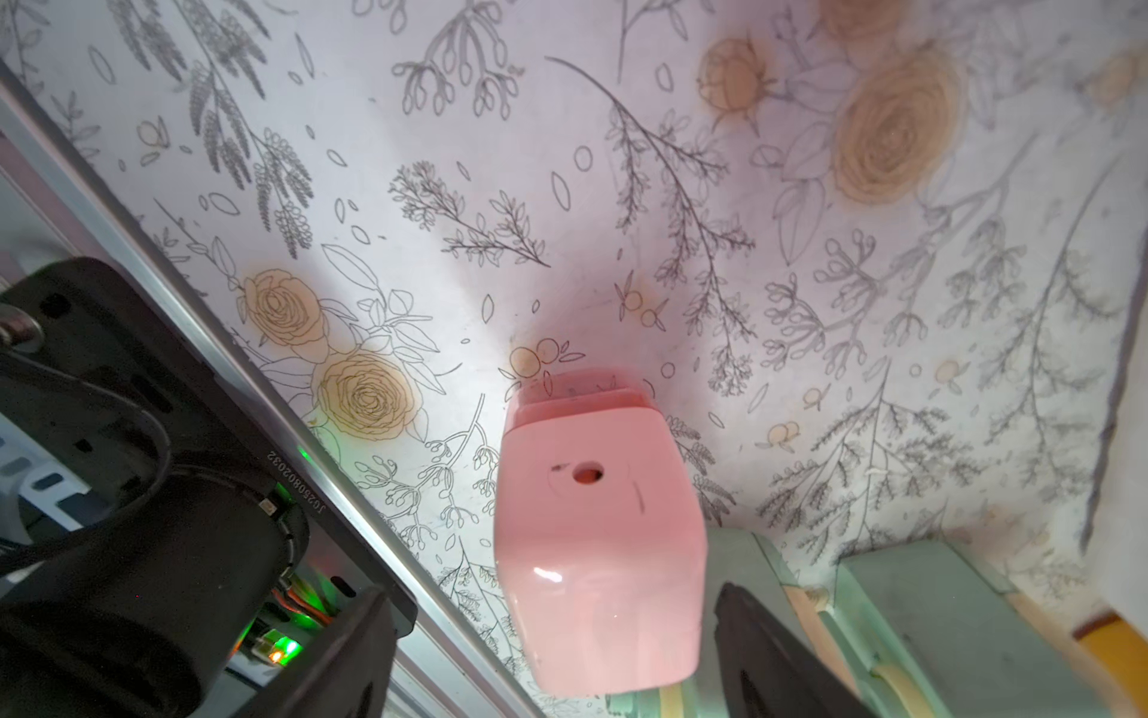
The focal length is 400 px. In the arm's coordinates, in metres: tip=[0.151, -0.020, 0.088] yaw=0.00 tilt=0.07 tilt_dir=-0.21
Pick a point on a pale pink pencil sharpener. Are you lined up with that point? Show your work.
Pale pink pencil sharpener: pixel (596, 528)
Spot straight below the gripper: (558, 590)
Error right in the picture ~ 0.010 m
Error up in the picture ~ 0.012 m
Picture right, in the arm's axes = (cos(yaw), sin(yaw)) = (cos(0.00), sin(0.00)) = (1.000, 0.000)
Picture up, in the arm's axes = (-sin(yaw), cos(yaw)) = (0.000, 1.000)
Move = error right * picture right + error up * picture up = 0.010 * (1.000, 0.000) + 0.012 * (0.000, 1.000) = (0.010, 0.012) m
Goal = tip + move = (0.151, -0.020) + (0.010, 0.012) = (0.161, -0.008) m
Distance to move = sqrt(0.010**2 + 0.012**2) = 0.016 m
Lined up (within 0.02 m)? 0.016 < 0.02, so yes
